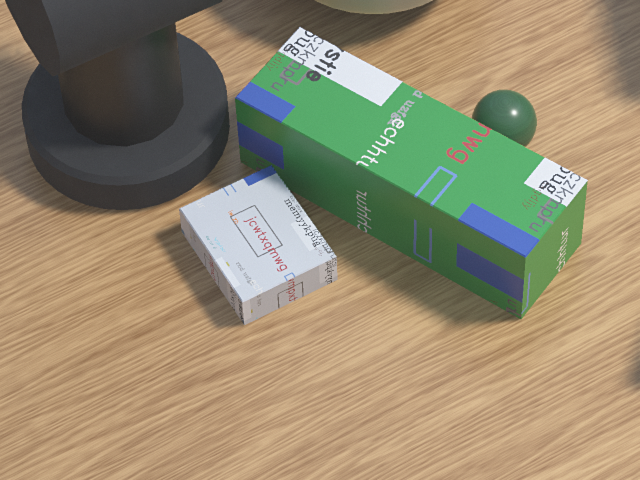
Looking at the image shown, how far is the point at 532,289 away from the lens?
155.4 centimetres

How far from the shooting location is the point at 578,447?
151.1 cm

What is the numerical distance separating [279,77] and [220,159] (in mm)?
82

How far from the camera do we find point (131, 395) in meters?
1.541

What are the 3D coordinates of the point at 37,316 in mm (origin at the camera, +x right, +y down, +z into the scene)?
(-179, 48, 1577)

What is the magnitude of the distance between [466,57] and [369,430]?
0.300m

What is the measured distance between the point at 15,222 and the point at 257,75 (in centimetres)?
18.5

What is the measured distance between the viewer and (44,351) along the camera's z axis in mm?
1561

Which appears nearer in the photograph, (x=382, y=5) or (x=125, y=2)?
(x=125, y=2)

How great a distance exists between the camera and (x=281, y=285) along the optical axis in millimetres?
1556

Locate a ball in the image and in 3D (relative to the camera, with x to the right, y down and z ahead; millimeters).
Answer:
(507, 115), at (121, -80, 1608)

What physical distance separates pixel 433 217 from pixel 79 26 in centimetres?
24.9

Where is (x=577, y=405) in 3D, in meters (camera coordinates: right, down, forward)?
(0.158, 0.101, 1.528)

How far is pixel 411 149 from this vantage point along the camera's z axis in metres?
1.558

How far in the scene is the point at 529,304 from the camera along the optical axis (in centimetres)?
156.4

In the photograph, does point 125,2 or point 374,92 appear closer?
point 125,2

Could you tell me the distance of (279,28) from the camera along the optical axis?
5.605 feet
